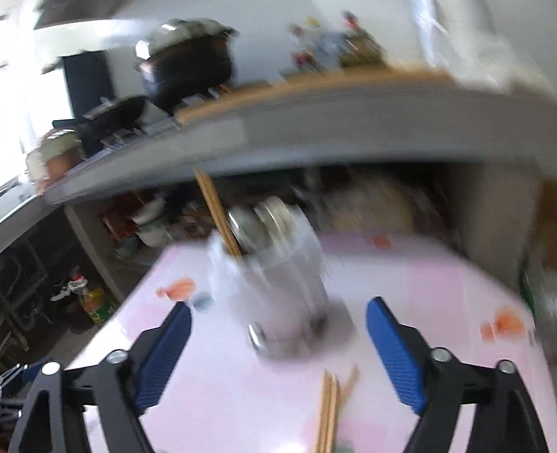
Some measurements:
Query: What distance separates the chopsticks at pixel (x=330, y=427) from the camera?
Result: ~21.4 cm
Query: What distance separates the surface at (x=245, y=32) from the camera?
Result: ~76.1 cm
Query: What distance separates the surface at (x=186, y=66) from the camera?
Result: ~53.7 cm
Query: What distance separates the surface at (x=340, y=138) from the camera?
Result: ~33.6 cm
